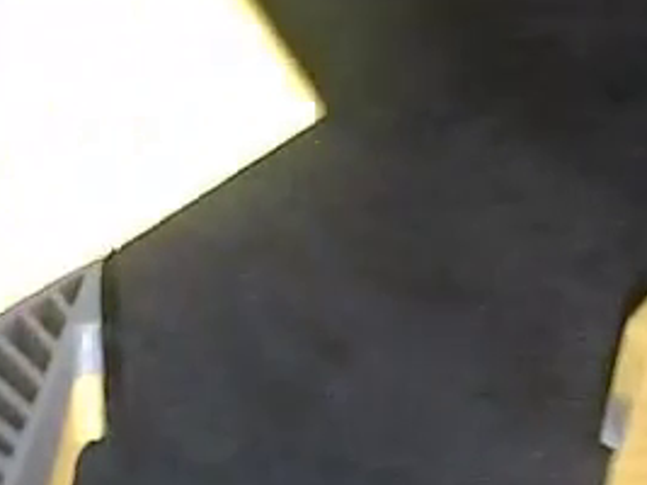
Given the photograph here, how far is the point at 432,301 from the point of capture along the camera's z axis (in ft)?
0.594

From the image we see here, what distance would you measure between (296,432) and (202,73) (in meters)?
0.068

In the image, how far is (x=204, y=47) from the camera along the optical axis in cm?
15.2

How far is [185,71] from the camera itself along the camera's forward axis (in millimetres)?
154

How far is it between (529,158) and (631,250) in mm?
24

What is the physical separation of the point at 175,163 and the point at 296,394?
4.8 cm

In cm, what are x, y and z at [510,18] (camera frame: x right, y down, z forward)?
(2.6, -3.2, 15.8)

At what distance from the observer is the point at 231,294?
176mm

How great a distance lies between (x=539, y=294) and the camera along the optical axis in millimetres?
183

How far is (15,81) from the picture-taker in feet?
0.497

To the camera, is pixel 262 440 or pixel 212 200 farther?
pixel 262 440

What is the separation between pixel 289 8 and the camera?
15.3cm

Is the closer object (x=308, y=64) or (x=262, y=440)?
(x=308, y=64)

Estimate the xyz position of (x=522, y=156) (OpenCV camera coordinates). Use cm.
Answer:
(2.9, -1.3, 17.0)

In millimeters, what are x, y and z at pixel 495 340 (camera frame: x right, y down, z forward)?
(27, 15, 186)

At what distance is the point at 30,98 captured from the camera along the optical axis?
6.02 inches

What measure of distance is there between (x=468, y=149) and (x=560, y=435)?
0.189 feet

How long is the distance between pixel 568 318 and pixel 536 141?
3.3cm

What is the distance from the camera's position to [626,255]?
0.593ft
